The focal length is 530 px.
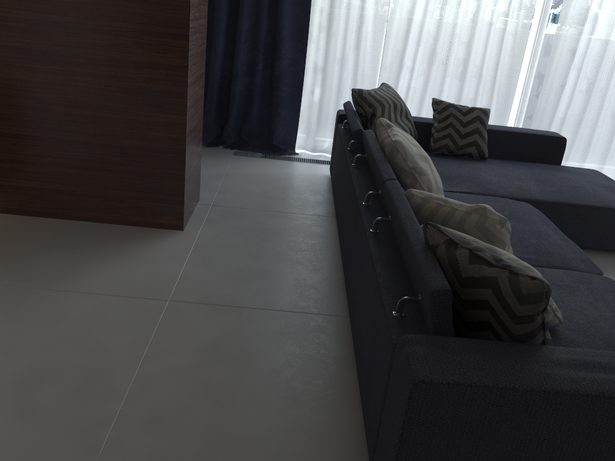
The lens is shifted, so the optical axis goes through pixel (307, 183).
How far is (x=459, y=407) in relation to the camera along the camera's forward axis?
1.16m

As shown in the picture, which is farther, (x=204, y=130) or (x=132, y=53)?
(x=204, y=130)

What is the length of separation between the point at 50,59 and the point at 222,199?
1.25 meters

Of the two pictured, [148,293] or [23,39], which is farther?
[23,39]

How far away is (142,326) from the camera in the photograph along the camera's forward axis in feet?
6.59

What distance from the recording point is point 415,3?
3992 mm

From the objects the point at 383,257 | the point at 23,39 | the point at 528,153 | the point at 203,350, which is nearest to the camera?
the point at 383,257

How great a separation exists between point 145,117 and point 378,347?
1676 mm

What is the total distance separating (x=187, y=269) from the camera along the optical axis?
8.00 ft

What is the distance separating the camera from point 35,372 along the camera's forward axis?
67.8 inches

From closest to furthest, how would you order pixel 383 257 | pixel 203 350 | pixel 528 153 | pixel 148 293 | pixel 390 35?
pixel 383 257 < pixel 203 350 < pixel 148 293 < pixel 528 153 < pixel 390 35

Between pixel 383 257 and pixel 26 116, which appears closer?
pixel 383 257

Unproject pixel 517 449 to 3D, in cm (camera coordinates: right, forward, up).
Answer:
(47, 119, -60)

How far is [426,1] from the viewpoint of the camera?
4034 millimetres

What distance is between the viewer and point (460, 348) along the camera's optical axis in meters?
1.25

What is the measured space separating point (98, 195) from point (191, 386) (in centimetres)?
137

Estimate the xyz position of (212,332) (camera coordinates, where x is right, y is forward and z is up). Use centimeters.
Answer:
(-36, 202, -57)

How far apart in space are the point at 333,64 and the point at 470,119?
3.99 ft

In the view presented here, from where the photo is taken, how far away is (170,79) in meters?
2.55

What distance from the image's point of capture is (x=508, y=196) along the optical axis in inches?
118

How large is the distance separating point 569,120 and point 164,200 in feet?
11.0

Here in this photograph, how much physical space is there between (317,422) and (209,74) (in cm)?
305

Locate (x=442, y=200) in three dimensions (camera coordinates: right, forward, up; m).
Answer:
(0.47, 1.87, -0.06)
